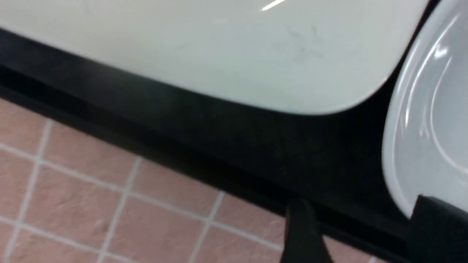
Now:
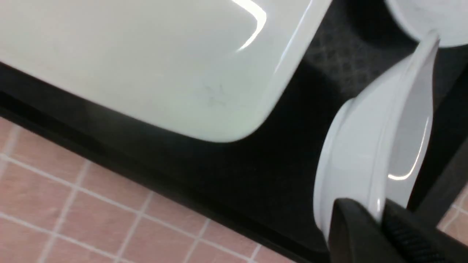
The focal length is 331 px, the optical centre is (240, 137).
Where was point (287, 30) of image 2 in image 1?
out of view
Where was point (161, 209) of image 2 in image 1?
[234, 215]
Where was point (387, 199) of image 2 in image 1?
on the gripper
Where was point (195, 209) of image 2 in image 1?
[280, 214]
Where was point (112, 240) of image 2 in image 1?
[175, 257]
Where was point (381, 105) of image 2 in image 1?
out of view
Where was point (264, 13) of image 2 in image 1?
out of view
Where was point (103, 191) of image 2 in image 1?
[160, 195]
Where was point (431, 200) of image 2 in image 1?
out of view
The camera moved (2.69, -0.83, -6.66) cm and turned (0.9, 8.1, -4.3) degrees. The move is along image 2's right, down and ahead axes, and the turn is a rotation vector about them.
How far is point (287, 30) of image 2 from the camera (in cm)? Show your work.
In image 1: out of view, so can't triangulate
Depth by eye ~ 23.6 cm
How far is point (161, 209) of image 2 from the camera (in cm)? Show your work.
In image 1: (234, 215)
Lens distortion: small
Corrected for the turn = (234, 215) rotated by (-0.9, -8.1, 4.3) degrees = (181, 219)
Shift in x = 181 - 161 = 20 px
Pixels from centre = 181 - 240 = -59 px
Depth = (focal length * move right - pixels from centre * move ahead) / shift = (331 * 2.69 - (-59) * (-6.66)) / 20 = (890.39 - 392.94) / 20 = 497.45 / 20 = 24.9 cm
